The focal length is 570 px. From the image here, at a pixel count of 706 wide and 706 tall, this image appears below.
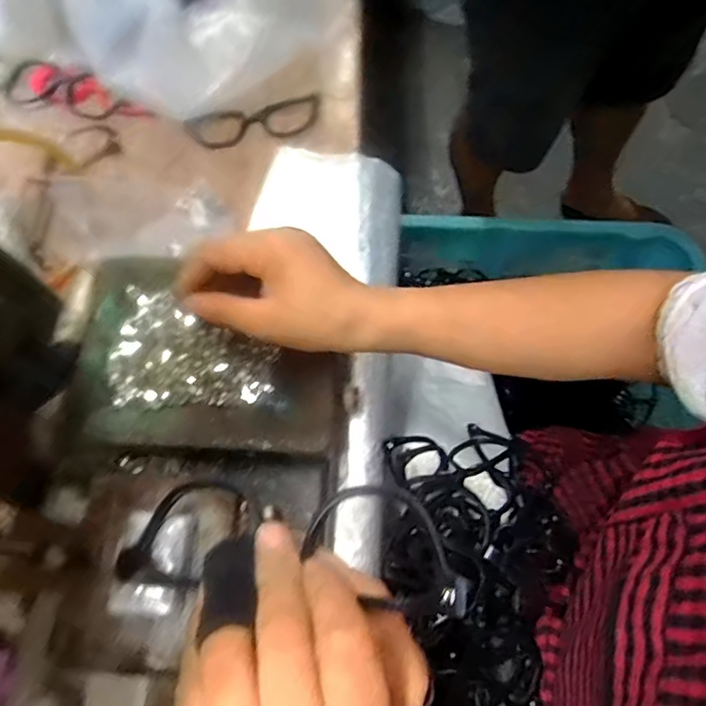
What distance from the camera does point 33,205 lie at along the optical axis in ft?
1.913

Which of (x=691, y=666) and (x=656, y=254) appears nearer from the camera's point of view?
(x=691, y=666)

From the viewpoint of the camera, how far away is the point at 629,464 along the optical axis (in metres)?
0.519

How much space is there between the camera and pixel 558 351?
0.416m

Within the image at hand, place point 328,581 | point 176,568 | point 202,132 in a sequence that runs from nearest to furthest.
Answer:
point 328,581 → point 176,568 → point 202,132

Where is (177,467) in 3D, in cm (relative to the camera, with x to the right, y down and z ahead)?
(-13.2, 8.7, 42.7)

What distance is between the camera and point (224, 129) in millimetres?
673

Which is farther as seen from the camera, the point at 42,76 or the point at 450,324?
the point at 42,76

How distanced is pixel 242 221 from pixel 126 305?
183 millimetres

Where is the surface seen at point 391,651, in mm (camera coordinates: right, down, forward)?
(15, 116, 219)

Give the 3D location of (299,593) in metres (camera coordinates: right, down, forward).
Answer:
(-0.019, 0.086, 0.201)

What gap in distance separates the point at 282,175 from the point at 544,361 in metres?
0.377

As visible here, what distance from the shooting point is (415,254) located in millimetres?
1431

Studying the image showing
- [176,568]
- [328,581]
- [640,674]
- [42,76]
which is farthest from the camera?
[42,76]

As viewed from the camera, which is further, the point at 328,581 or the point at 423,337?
the point at 423,337

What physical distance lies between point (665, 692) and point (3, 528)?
284 millimetres

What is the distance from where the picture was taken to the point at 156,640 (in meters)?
0.245

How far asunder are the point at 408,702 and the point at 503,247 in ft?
4.003

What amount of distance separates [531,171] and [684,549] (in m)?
2.153

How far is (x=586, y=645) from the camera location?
35.1 centimetres

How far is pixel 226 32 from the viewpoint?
691mm

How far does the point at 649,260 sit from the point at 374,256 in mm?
924

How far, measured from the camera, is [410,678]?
8.63 inches
